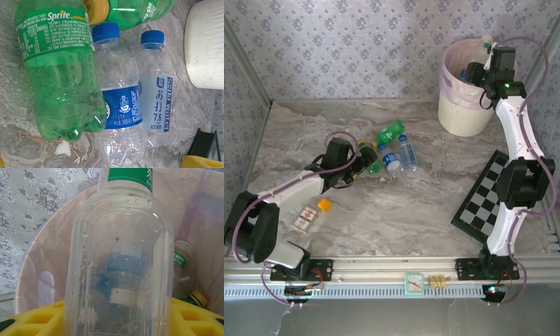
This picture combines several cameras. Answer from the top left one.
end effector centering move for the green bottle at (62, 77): Left by 2.1 cm / up by 3.1 cm
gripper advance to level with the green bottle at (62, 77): 5.4 cm
